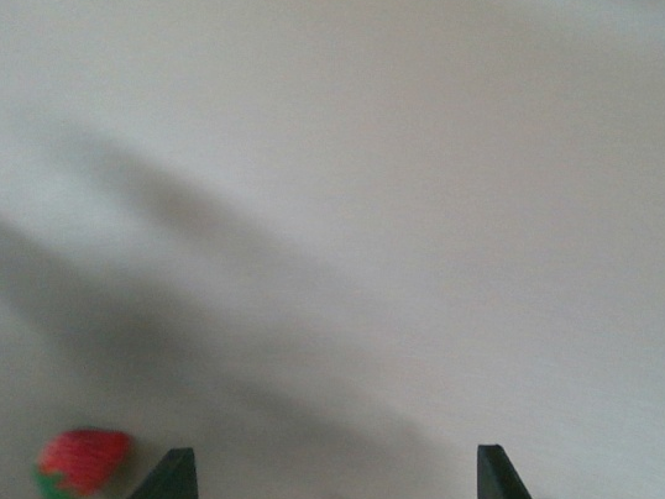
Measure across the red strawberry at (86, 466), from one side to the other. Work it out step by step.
Real size ≈ 3.1 cm
Opposite edges: (72, 432), (96, 491)
Size in the image = √((96 - 72)² + (491 - 432)²) = 64 px
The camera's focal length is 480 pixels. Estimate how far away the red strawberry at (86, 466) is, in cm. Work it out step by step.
Depth = focal length · real size / size in the image = 480 · 3.1 / 64 = 23.2 cm
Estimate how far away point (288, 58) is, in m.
0.278
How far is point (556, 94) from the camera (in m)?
0.255
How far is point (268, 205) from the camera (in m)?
0.255
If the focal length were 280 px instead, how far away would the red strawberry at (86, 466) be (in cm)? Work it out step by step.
Depth = focal length · real size / size in the image = 280 · 3.1 / 64 = 13.6 cm
